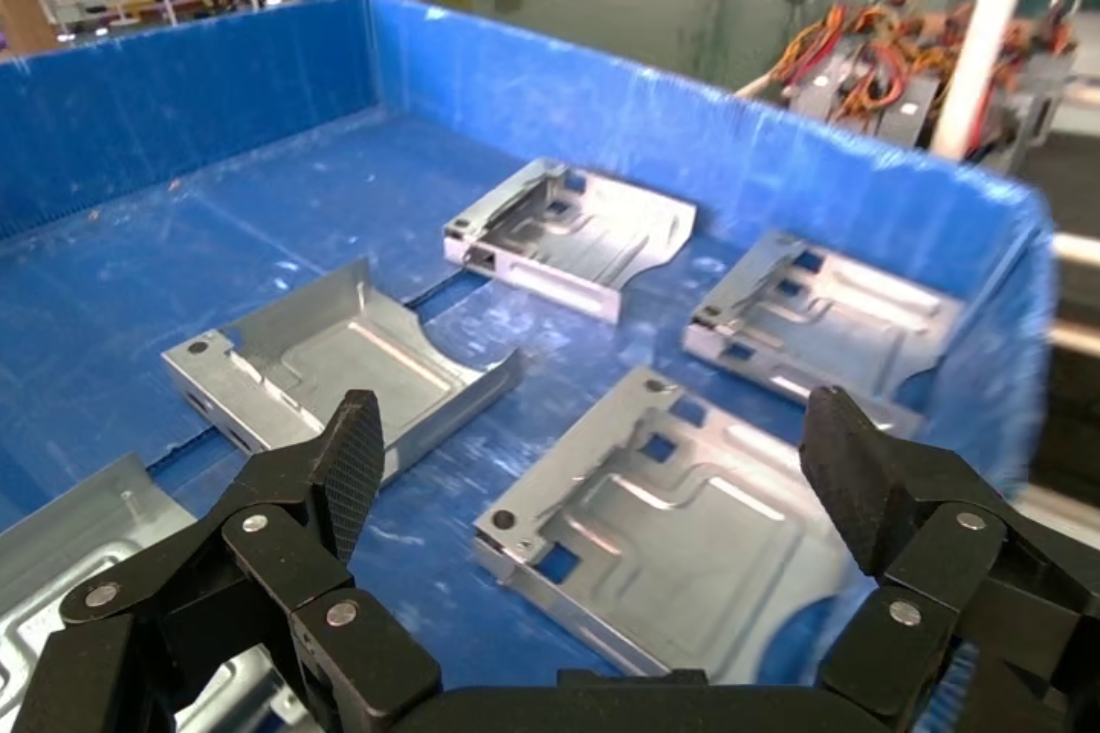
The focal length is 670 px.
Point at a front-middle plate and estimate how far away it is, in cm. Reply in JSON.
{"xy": [683, 518], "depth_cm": 26.1}
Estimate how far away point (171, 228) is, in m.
0.406
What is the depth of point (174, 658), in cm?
9.7
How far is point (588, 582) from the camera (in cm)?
23.8
